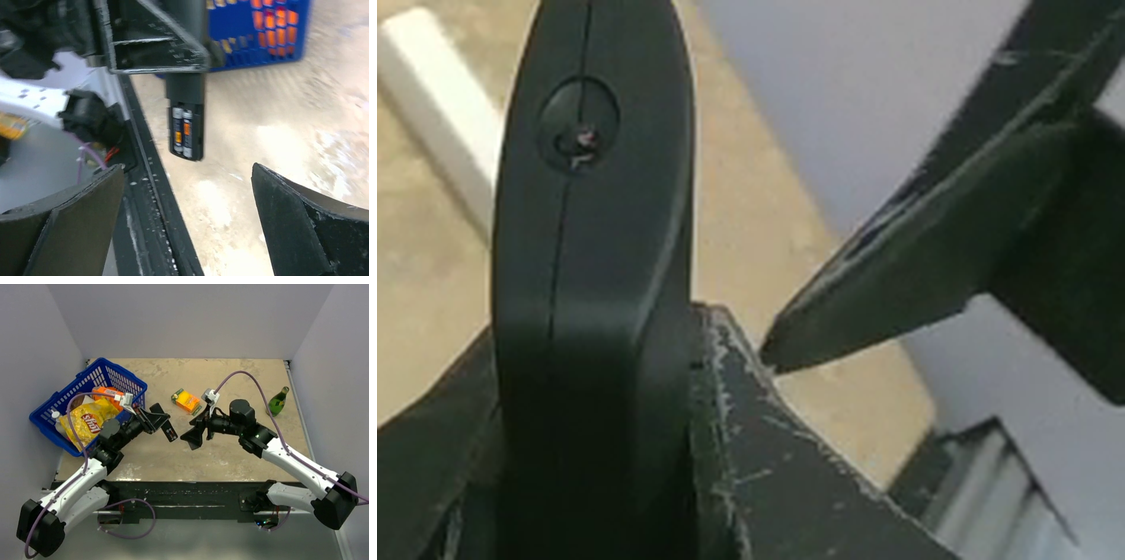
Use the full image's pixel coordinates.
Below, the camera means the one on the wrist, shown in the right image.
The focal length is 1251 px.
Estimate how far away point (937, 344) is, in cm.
83.6
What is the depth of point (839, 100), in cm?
82.6
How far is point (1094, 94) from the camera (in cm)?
25.1
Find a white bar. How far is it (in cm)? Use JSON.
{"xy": [432, 109], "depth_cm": 53.1}
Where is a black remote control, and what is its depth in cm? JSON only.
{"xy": [592, 269], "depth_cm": 8.3}
